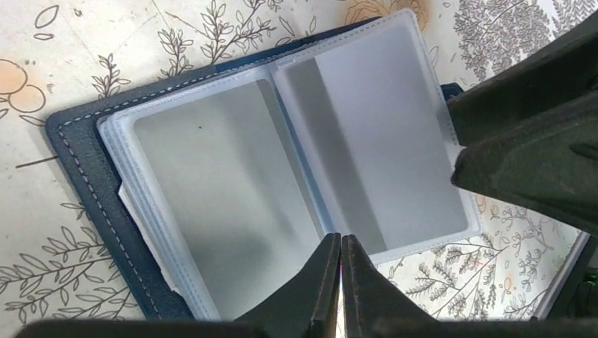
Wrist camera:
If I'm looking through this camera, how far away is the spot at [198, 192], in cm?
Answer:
15.1cm
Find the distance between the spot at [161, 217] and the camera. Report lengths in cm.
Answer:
14.4cm
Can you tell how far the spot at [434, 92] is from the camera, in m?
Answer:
0.151m
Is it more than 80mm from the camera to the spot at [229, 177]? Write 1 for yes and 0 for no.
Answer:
1
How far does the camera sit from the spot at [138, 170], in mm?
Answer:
140mm
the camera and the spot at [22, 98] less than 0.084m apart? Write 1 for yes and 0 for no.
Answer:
0
